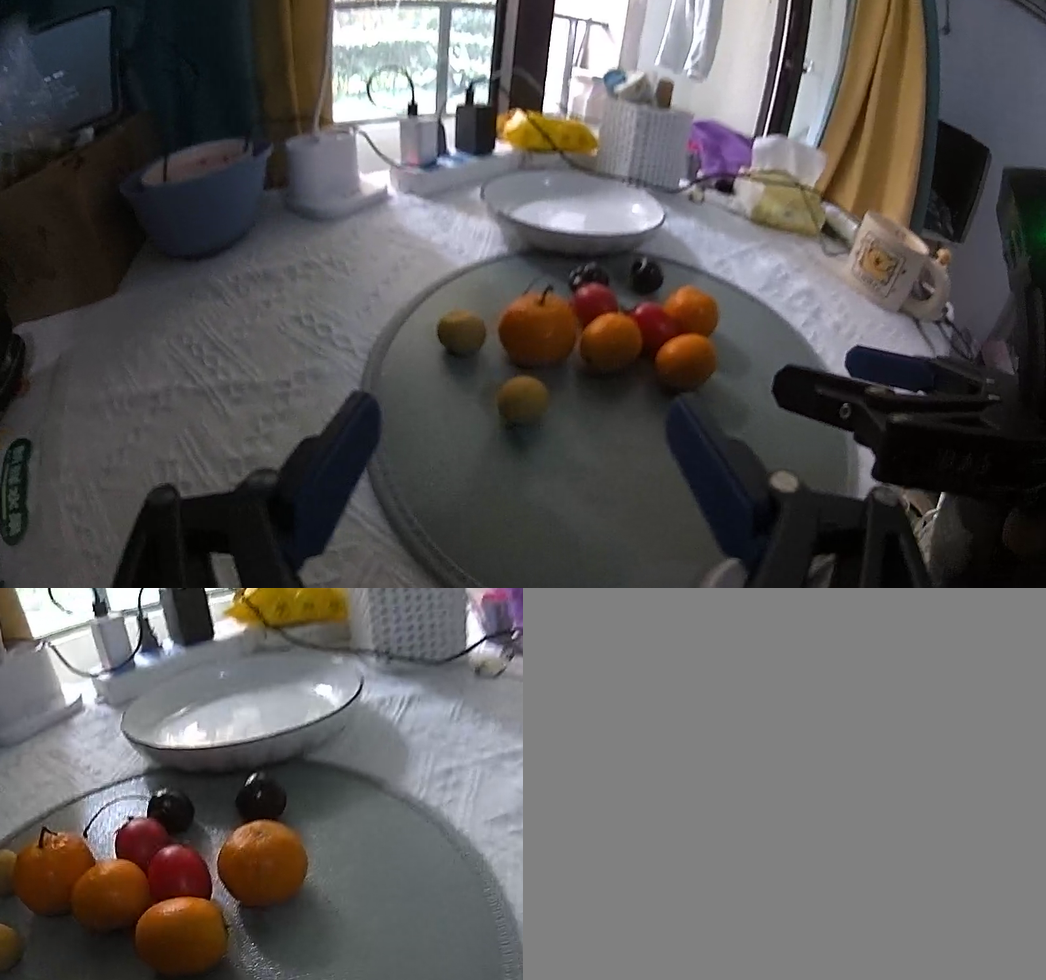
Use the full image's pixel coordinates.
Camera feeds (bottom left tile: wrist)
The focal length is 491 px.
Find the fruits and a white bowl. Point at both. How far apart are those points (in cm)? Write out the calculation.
Fruits: at (156, 878), depth ≈ 21.7 cm
White bowl: at (244, 719), depth ≈ 35.8 cm
Gap across the image ≈ 11.9 cm
Depth gap = 35.8 − 21.7 = 14.1 cm
Distance = √(gap across the image² + depth gap²) = √(11.9² + 14.1²) = 18.5 cm
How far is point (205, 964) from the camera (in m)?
0.189
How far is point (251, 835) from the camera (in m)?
0.213
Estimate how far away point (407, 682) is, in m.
0.376
